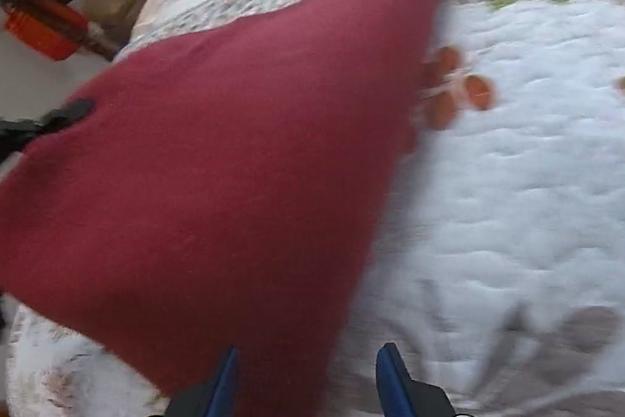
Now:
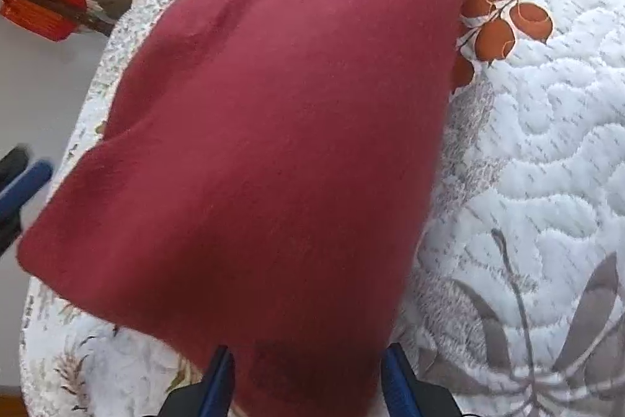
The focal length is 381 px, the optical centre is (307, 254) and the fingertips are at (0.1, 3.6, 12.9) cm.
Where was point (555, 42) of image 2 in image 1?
[495, 113]
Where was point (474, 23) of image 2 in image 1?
[426, 94]
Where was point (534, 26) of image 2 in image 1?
[478, 98]
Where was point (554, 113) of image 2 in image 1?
[485, 179]
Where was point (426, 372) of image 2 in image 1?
[360, 394]
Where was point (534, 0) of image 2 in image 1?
[483, 72]
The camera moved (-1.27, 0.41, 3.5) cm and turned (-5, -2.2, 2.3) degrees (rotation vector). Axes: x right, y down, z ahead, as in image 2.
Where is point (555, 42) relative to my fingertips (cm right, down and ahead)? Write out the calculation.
Match in image 1: (495, 113)
Lens distortion: too large to triangulate
Estimated depth ≈ 12.5 cm
Right of the camera ≈ 11.2 cm
Down from the camera ≈ -9.6 cm
From the fingertips = (right, down, depth) − fingertips = (11.2, -9.6, 12.5) − (0.1, 3.6, 12.9) = (11.1, -13.2, -0.4) cm
Between the fingers? no
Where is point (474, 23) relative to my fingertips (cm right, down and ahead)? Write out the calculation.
Match in image 1: (426, 94)
Lens distortion: too large to triangulate
Estimated depth ≈ 15.4 cm
Right of the camera ≈ 8.5 cm
Down from the camera ≈ -11.8 cm
From the fingertips = (right, down, depth) − fingertips = (8.5, -11.8, 15.4) − (0.1, 3.6, 12.9) = (8.4, -15.4, 2.5) cm
Between the fingers? no
